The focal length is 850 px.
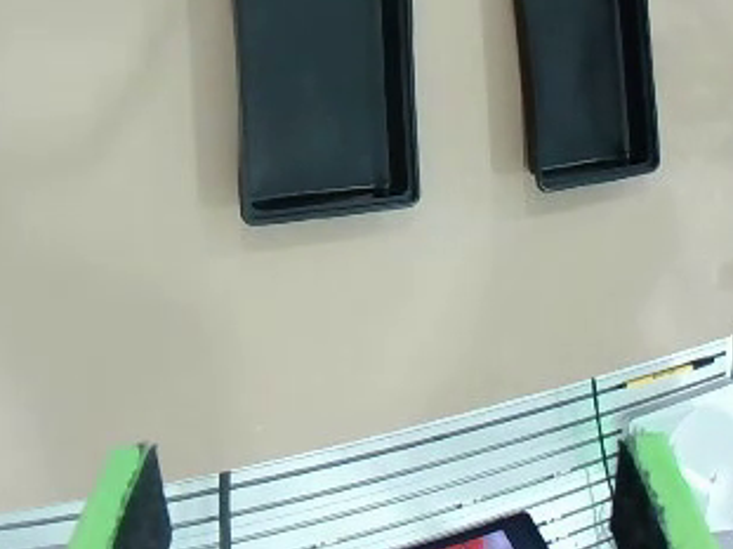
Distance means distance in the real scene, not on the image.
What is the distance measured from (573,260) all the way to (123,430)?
16.12 inches

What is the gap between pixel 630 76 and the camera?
2.376 feet

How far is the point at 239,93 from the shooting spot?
565 mm

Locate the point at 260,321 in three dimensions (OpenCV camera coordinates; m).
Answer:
(-0.079, 0.036, 0.632)

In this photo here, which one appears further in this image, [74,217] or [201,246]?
[201,246]

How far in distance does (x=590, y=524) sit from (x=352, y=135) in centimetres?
63.0

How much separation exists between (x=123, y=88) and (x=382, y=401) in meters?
0.321

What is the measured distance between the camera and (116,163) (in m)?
0.566

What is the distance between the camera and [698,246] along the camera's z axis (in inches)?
31.82

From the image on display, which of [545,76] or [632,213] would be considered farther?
[632,213]

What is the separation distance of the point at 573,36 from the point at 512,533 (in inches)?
21.65

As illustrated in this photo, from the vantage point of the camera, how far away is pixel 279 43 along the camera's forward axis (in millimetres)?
595

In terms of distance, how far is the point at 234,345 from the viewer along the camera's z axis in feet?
2.060

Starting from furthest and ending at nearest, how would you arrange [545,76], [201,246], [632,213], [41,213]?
[632,213] > [545,76] > [201,246] > [41,213]

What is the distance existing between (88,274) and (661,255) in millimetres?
525

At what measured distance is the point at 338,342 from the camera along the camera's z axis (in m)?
0.662

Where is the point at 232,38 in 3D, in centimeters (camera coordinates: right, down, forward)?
(-9.6, -16.6, 58.2)

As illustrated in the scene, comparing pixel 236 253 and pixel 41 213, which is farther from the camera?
pixel 236 253

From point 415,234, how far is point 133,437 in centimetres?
26.9

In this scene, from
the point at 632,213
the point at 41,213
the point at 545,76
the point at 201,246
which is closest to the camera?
the point at 41,213

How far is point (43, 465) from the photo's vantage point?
58.3 cm

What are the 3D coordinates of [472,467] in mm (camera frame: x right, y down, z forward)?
(115, 213, 912)

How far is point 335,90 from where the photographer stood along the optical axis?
620 millimetres
